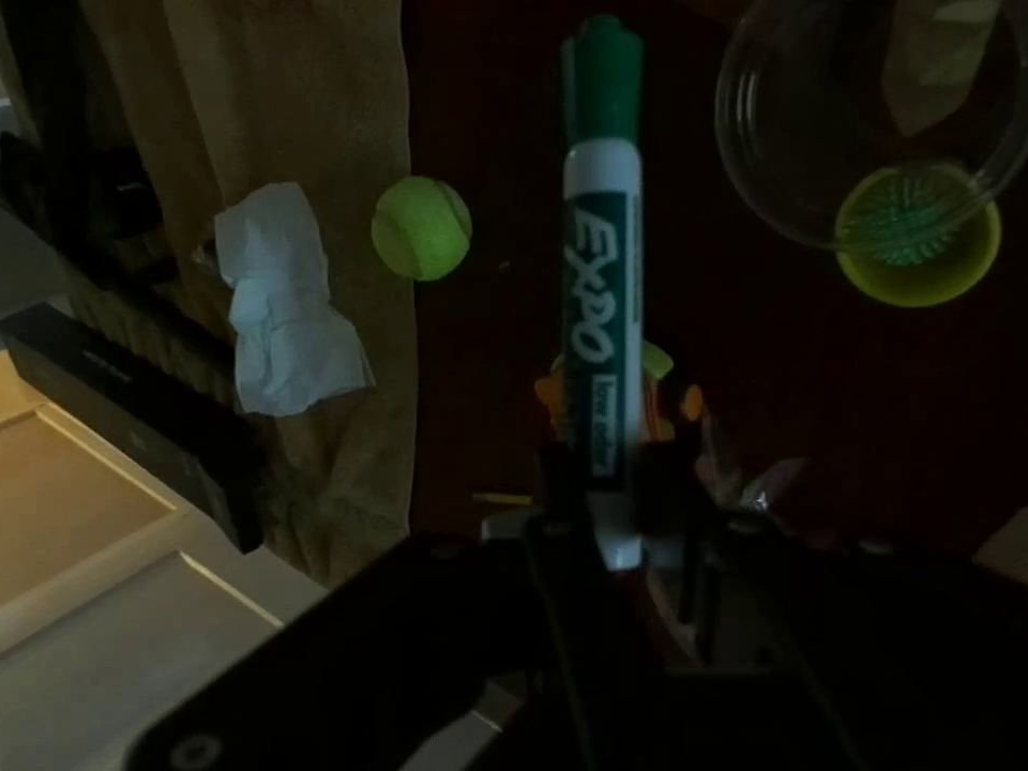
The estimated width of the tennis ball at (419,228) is 0.06 metres.
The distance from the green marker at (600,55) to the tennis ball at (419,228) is 0.31 metres.
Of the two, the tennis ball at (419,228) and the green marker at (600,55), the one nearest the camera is the green marker.
